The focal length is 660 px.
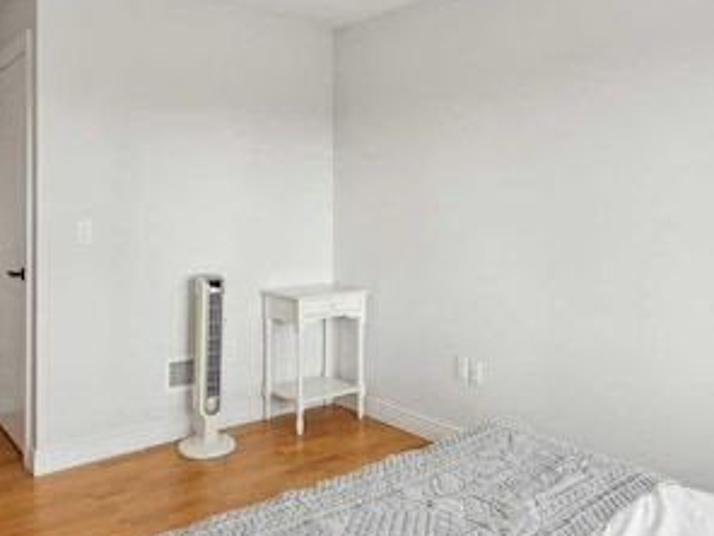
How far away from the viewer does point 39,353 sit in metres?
3.21

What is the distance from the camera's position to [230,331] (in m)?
3.84

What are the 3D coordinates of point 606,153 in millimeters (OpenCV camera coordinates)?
(1070, -495, 2738)

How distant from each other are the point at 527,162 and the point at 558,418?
1.19 meters

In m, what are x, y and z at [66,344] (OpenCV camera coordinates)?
(-1.40, 0.35, 3.29)

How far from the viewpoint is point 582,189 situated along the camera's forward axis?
2844mm

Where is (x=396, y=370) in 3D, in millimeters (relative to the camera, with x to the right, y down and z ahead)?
(241, 578, 3868)

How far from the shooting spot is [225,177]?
12.3 feet

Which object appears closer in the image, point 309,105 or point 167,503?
point 167,503

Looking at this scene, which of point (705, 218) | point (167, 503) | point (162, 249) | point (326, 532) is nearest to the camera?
point (326, 532)

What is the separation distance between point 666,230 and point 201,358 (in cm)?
232

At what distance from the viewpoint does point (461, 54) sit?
3.34m

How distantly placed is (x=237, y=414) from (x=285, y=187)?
1359 mm

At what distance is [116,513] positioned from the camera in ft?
9.35

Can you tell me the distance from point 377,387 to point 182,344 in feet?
3.83

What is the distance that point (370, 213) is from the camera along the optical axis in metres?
3.97

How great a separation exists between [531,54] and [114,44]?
6.78ft

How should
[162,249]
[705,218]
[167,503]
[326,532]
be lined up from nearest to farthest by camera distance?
[326,532], [705,218], [167,503], [162,249]

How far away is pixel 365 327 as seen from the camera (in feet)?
13.2

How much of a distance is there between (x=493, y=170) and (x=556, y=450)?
5.33 ft

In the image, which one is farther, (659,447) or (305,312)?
(305,312)

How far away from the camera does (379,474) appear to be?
185cm

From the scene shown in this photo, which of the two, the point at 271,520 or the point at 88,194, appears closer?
the point at 271,520
